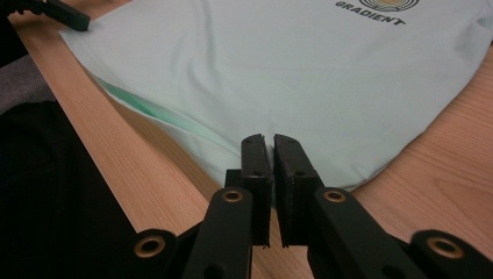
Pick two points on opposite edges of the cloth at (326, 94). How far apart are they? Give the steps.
Physical span ≈ 27.0 cm
Edges: (111, 94), (456, 94)
Apparent span = 456 − 111 = 345 px
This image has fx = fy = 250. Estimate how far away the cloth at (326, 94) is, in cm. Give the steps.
Distance = focal length × physical span ÷ apparent span = 250 × 27.0 ÷ 345 = 19.6 cm
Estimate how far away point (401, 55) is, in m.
0.20
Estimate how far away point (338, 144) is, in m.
0.16
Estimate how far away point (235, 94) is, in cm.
19.5
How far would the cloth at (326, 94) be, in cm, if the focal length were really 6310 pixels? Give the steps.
Distance = focal length × physical span ÷ apparent span = 6310 × 27.0 ÷ 345 = 493.8 cm
